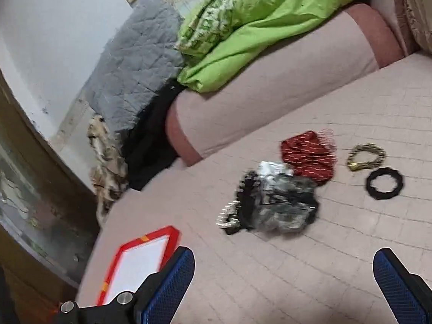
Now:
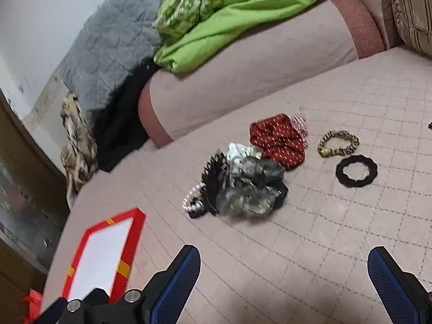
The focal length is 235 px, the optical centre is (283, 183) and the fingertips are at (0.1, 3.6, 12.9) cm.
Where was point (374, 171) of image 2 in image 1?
[401, 182]
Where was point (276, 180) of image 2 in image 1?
[309, 196]
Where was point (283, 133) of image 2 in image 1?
[313, 150]
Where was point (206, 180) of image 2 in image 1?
[240, 198]
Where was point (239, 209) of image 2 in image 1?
[274, 225]
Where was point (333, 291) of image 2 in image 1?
[366, 299]
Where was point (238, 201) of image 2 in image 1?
[272, 217]
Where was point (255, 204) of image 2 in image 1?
[290, 220]
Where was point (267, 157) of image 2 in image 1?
[299, 174]
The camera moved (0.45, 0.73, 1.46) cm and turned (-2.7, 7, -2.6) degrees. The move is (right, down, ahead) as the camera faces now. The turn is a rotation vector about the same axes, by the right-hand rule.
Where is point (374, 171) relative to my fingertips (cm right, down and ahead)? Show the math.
In image 1: (401, 182)
Lens distortion: too large to triangulate
Depth by eye ≈ 29.2 cm
Right of the camera ≈ 11.9 cm
Down from the camera ≈ -1.7 cm
Offset = (right, down, depth) - fingertips = (11.9, -1.7, 29.2) - (0.1, 3.6, 12.9) = (11.8, -5.3, 16.3) cm
Would closing now pinch that exact spot? no
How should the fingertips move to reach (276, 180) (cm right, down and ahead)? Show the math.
In image 1: (309, 196)
Lens distortion: small
Without the rotation = (309, 196) rotated by (2.7, -7, 2.6) degrees = (280, 185)
Disparity in y = 185 - 180 = 5 px, too small to triangulate
Depth by eye ≈ 30.6 cm
Right of the camera = (x - centre x) · depth / focal length = (276 - 283) · 30.6 / 235 = -0.9 cm
Down from the camera = (y - centre y) · depth / focal length = (180 - 183) · 30.6 / 235 = -0.4 cm
Offset = (right, down, depth) - fingertips = (-0.9, -0.4, 30.6) - (0.1, 3.6, 12.9) = (-1.0, -4.0, 17.7) cm
Would closing now pinch that exact spot? no
